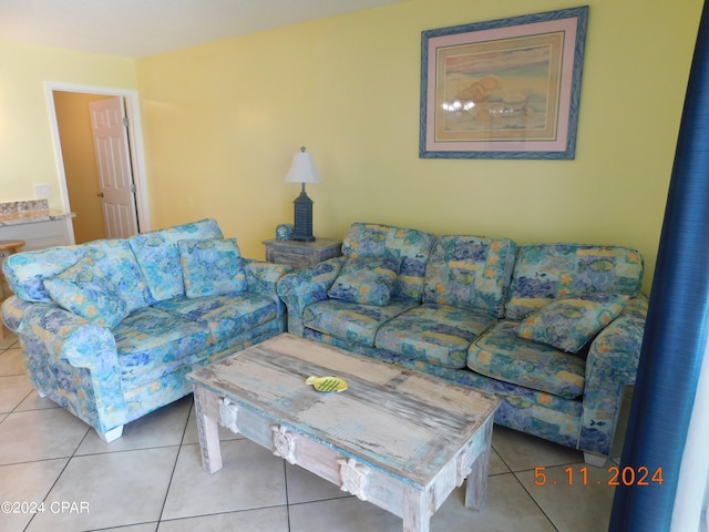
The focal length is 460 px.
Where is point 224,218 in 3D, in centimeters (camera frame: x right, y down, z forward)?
(-133, -48, 465)

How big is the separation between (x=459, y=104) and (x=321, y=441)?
2417mm

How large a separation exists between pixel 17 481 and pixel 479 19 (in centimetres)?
352

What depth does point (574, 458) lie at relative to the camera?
7.00ft

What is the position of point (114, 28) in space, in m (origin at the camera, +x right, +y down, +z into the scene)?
(-2.00, -1.98, 3.80)

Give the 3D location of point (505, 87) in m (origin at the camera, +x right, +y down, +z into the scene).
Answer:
(0.95, -1.13, 2.88)

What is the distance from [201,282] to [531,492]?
2266mm

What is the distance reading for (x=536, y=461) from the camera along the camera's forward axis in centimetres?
212

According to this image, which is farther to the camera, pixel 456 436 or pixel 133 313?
pixel 133 313

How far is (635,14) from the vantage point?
2.48 meters

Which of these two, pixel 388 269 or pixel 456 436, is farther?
pixel 388 269

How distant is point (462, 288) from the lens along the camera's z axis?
2812mm

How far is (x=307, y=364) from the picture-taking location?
2031 millimetres

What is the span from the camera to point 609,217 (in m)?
2.72

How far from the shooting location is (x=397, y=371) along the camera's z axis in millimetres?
1949

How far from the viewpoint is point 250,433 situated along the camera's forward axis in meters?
1.80

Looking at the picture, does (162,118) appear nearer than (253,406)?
No

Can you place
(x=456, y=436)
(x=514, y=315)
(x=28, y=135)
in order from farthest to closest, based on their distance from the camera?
(x=28, y=135) → (x=514, y=315) → (x=456, y=436)

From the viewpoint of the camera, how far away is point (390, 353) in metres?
2.55

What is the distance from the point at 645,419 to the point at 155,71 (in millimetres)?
5235

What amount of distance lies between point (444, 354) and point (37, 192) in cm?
436

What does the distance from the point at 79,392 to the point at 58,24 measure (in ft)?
10.2

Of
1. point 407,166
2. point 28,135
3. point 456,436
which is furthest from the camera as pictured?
point 28,135
